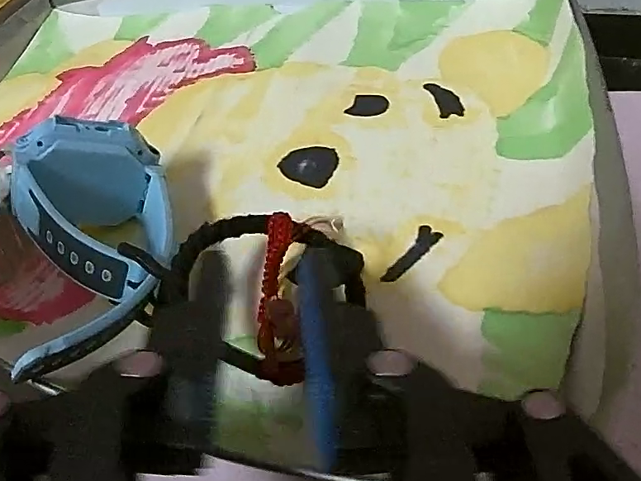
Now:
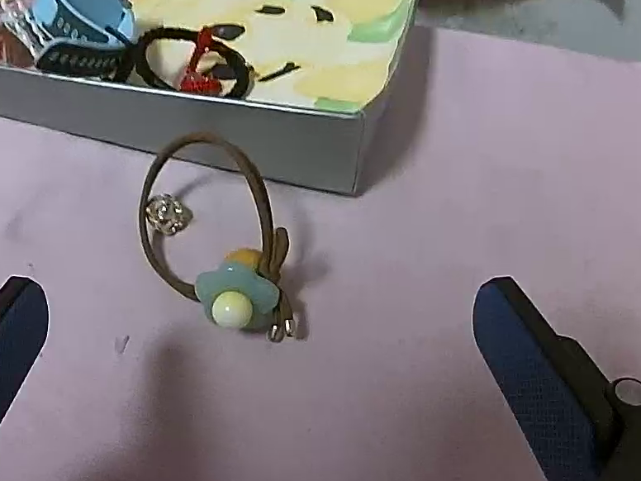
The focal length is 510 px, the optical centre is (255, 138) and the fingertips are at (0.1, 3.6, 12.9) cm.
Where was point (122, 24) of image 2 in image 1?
[148, 205]
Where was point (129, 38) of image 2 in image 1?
[159, 255]
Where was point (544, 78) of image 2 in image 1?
out of view
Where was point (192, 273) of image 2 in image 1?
out of view
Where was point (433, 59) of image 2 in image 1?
[624, 158]
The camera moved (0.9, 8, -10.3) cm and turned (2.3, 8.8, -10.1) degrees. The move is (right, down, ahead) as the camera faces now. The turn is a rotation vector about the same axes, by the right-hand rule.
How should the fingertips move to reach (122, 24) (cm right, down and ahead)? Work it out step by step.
Match in image 1: (148, 205)
Lens distortion: small
With the camera's turn undone = (148, 205) rotated by (-2.3, -8.8, 10.1) degrees = (50, 202)
Parallax in y = 202 - 24 = 178 px
Pixels from centre = 202 - 138 = 64 px
Depth = (focal length * move down - pixels from centre * move ahead) / parallax = (510 * 8 - 64 * (-10.3)) / 178 = (4080 - (-659.2)) / 178 = 4739.2 / 178 = 26.6 cm
Right of the camera ~ -7.2 cm
Down from the camera ~ -6.2 cm
From the fingertips = (right, down, depth) - fingertips = (-7.2, -6.2, 26.6) - (0.1, 3.6, 12.9) = (-7.3, -9.8, 13.7) cm
Is that point where the fingertips would close? no
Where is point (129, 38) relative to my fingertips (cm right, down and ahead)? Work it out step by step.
Match in image 1: (159, 255)
Lens distortion: small
With the camera's turn undone = (159, 255) rotated by (-2.3, -8.8, 10.1) degrees = (51, 256)
Parallax in y = 256 - 38 = 218 px
Pixels from centre = 256 - 138 = 118 px
Depth = (focal length * move down - pixels from centre * move ahead) / parallax = (510 * 8 - 118 * (-10.3)) / 218 = (4080 - (-1215.4)) / 218 = 5295.4 / 218 = 24.3 cm
Right of the camera ~ -6.2 cm
Down from the camera ~ -4.9 cm
From the fingertips = (right, down, depth) - fingertips = (-6.2, -4.9, 24.3) - (0.1, 3.6, 12.9) = (-6.3, -8.5, 11.4) cm
Is that point where the fingertips would close? no
